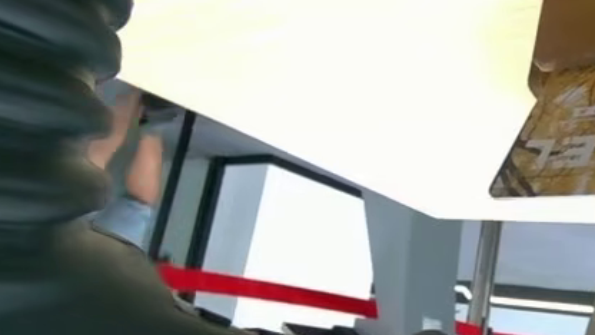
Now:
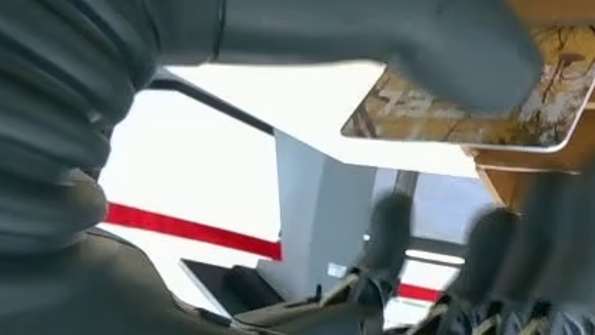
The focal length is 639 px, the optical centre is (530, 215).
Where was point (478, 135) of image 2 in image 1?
out of view
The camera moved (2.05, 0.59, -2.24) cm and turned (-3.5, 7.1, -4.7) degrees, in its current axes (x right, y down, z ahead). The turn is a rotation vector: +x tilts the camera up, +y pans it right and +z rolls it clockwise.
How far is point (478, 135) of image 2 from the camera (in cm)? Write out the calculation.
Same point in image 1: out of view, so can't triangulate
Depth by eye ≈ 12.9 cm
